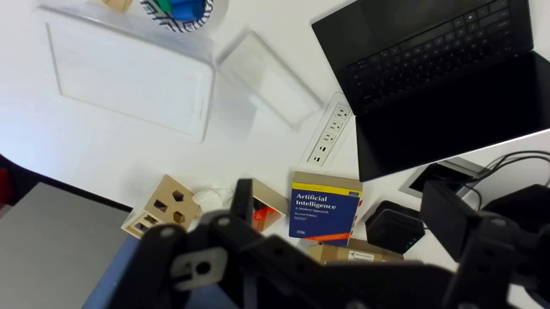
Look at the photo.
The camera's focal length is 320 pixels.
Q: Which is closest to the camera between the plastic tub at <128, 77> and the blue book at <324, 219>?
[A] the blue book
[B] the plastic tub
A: B
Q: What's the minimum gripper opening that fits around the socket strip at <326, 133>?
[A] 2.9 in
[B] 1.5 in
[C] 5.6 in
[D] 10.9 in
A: A
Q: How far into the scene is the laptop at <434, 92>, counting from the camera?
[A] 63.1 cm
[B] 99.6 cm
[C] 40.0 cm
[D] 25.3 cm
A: A
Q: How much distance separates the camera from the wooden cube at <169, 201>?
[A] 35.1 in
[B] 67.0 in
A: A
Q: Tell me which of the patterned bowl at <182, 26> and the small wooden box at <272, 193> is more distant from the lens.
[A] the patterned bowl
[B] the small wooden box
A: B
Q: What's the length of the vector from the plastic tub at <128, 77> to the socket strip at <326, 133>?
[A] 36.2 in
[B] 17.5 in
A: B
